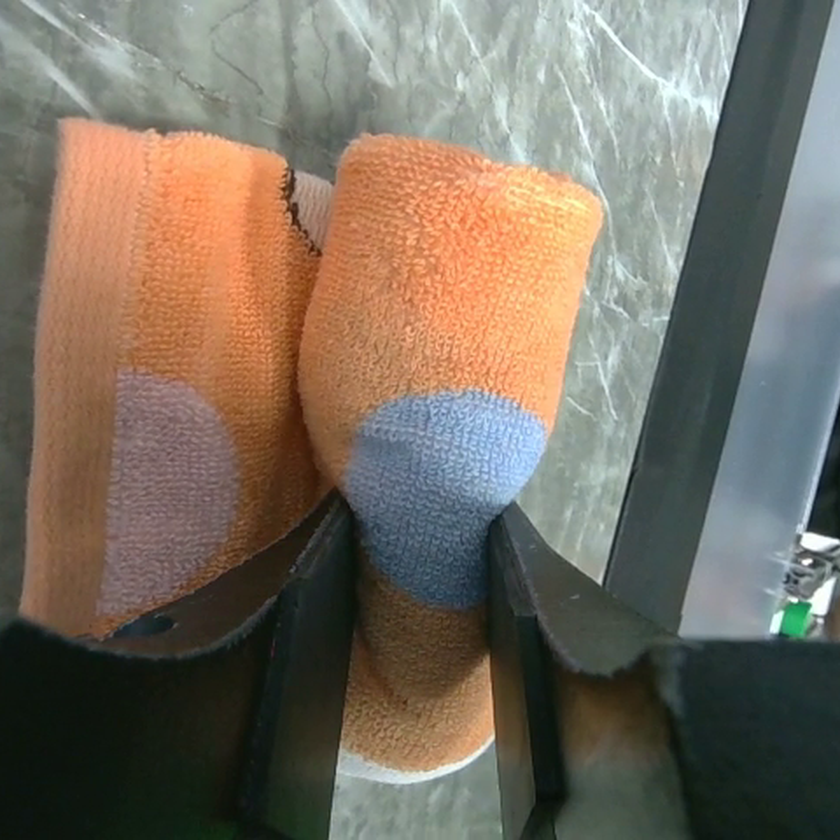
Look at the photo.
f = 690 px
Relative to the end effector, the orange terry towel at (175, 468) falls on the left.
The orange terry towel at (175, 468) appears at a camera distance of 111 mm.
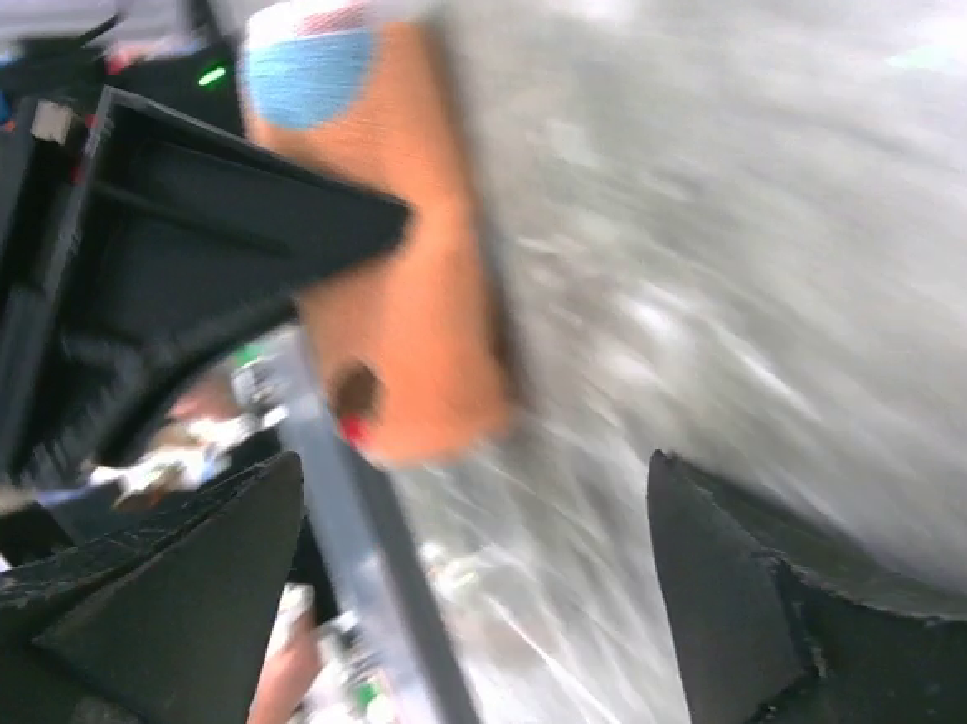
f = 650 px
Relative to the end effector, the orange terry towel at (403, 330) falls on the left.
The orange terry towel appears at a camera distance of 183 mm.
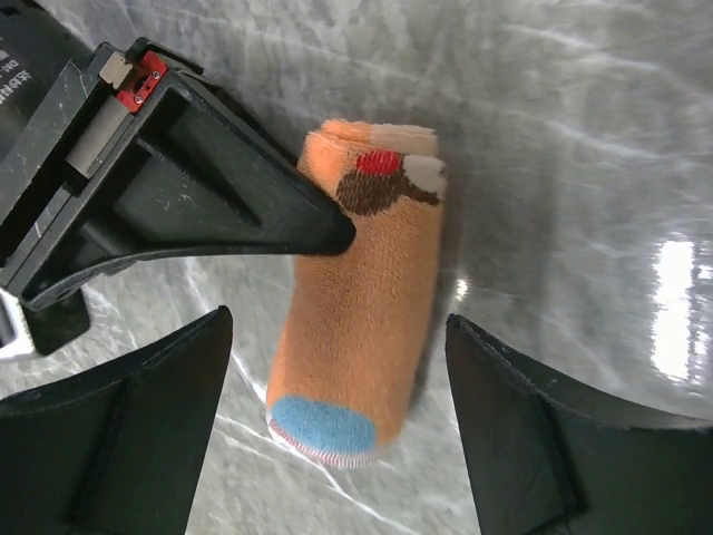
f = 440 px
The orange terry towel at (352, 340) appears at a camera distance of 163 mm.
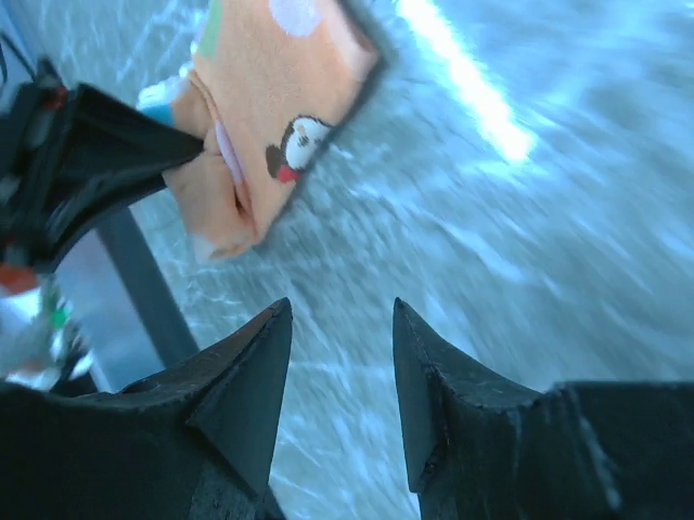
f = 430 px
The orange terry towel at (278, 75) appears at a camera distance of 230 mm.
